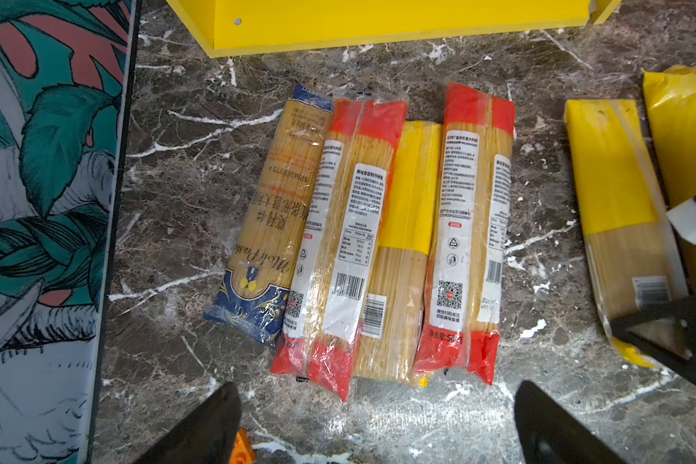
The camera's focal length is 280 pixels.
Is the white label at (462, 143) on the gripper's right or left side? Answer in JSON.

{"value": "right"}

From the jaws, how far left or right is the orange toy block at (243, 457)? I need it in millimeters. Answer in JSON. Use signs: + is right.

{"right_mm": -132}

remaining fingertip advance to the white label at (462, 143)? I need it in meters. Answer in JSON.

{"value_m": 0.240}

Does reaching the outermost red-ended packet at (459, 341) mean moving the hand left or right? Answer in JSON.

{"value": "right"}

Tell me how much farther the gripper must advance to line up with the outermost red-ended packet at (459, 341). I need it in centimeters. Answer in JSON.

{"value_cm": 12.8}

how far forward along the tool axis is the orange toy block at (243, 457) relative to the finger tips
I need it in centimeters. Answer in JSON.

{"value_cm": 9.3}

